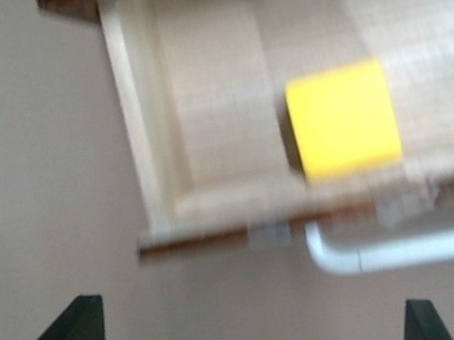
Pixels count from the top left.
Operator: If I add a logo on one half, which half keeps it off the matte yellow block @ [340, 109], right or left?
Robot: left
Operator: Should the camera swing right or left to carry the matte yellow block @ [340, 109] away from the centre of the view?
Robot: left
